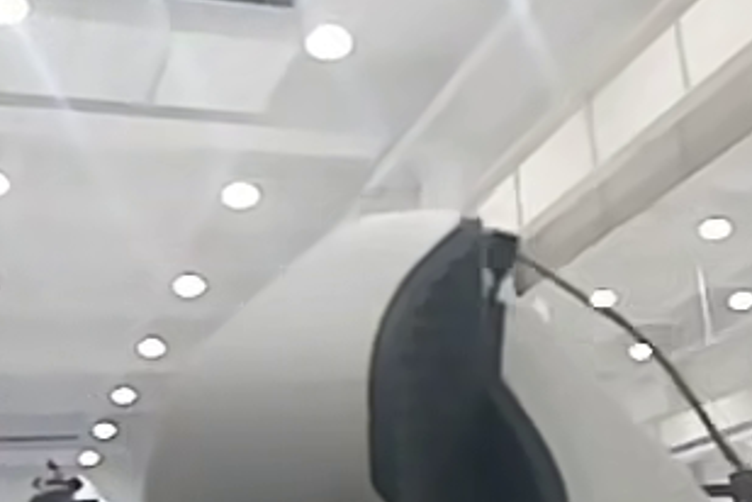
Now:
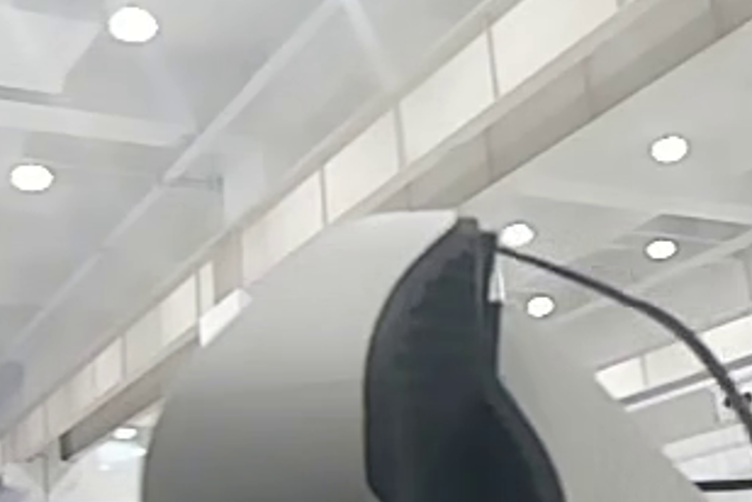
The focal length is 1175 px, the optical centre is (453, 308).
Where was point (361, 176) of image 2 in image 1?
[554, 177]
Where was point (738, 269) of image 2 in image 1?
out of view
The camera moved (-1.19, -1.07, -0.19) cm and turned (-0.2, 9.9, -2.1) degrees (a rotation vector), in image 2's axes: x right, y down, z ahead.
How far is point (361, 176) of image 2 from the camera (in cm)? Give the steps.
In image 1: (554, 177)
Lens distortion: small
Without the rotation = (554, 177) rotated by (0.2, -9.9, 2.1) degrees = (355, 173)
Parallax in x = 355 - 361 = -6 px, too small to triangulate
Depth ≈ 570.8 cm
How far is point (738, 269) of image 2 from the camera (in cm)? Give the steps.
In image 1: out of view, so can't triangulate
Depth ≈ 646.7 cm
